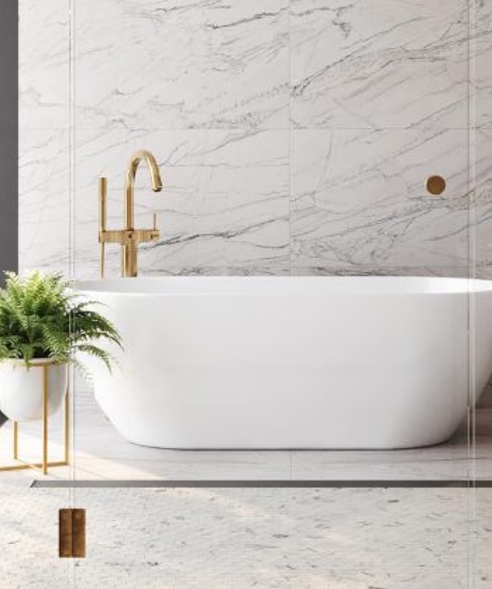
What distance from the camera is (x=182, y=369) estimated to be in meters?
3.59

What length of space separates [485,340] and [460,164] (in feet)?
1.52

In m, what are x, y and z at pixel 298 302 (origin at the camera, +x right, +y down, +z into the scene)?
(0.13, 0.02, 3.47)

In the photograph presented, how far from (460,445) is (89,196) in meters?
1.13

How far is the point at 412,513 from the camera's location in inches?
142

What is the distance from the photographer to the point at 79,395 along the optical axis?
358 cm

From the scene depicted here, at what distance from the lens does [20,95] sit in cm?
352

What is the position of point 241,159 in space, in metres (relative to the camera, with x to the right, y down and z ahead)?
(-0.01, -0.33, 3.38)

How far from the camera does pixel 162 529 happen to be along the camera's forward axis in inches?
140

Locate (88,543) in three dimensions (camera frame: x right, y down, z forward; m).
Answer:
(-0.40, 0.62, 3.59)

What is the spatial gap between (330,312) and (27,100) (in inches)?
37.0

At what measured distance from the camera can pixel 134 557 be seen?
3588mm

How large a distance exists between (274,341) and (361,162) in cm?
51

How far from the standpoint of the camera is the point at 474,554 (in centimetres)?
363

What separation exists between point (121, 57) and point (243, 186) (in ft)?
1.47

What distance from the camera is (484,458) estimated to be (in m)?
3.55

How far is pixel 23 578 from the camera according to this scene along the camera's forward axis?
3797 millimetres

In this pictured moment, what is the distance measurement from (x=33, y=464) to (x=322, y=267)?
0.92m
